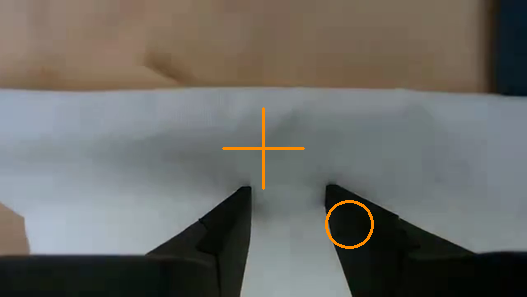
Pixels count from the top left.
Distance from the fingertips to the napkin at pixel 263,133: 2.9 cm.
